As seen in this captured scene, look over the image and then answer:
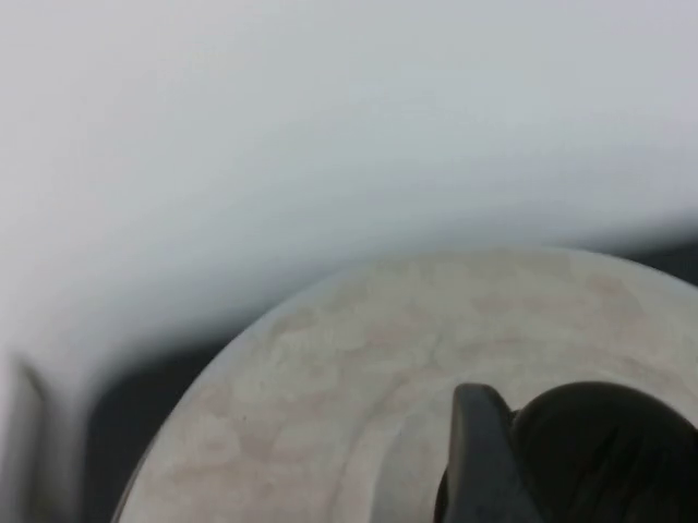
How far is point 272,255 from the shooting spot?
419mm

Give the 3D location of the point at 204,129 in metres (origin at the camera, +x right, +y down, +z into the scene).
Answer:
(-0.073, -0.077, 0.345)

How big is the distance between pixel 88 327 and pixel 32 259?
0.213 feet

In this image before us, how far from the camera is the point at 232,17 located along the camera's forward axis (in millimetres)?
306

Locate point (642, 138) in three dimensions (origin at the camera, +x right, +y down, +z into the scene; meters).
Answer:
(0.185, -0.085, 0.414)

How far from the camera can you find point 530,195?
1.402 feet

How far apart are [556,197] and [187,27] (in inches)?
10.02

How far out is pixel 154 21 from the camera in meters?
0.300

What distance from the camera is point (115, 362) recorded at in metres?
0.420

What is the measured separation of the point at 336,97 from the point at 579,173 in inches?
6.88

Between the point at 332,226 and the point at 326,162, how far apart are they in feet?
0.161

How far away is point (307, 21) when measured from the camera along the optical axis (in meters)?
0.314

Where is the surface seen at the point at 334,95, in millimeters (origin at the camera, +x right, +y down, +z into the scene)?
(-6, -94, 344)

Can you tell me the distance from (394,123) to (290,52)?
0.072 m

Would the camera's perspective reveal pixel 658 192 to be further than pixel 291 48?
Yes

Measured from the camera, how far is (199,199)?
14.82 inches

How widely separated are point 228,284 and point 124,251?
2.72 inches

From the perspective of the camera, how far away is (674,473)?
8.6cm

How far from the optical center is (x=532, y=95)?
37.0 centimetres
